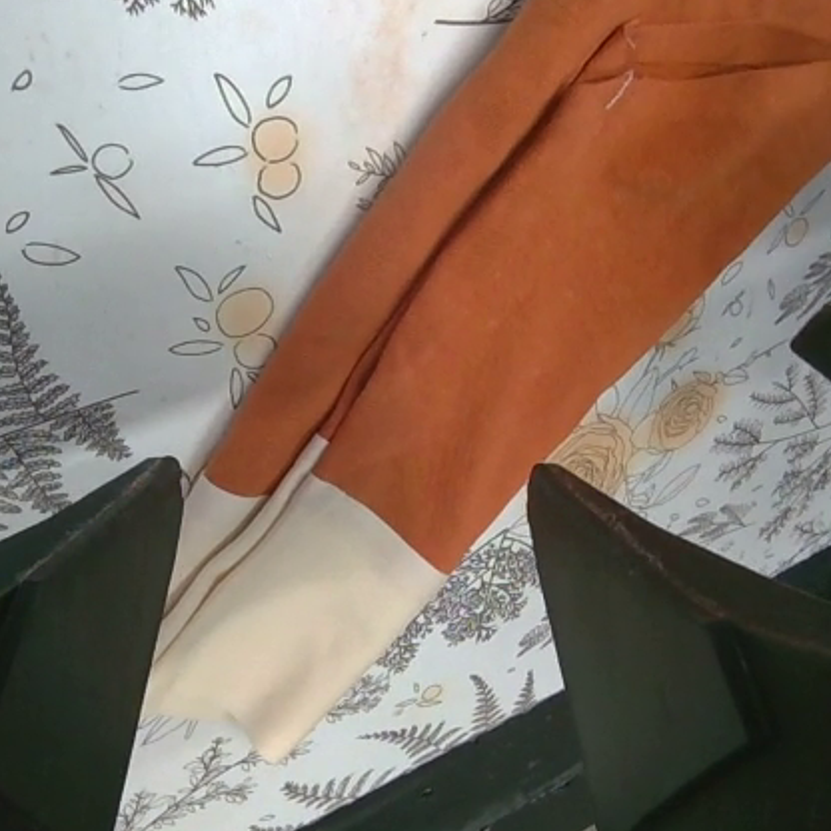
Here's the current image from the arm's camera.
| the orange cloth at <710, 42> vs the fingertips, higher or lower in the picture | Higher. |
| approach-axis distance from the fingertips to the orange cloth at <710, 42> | 8.8 cm. |
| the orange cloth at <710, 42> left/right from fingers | Right: 7.9 cm. |
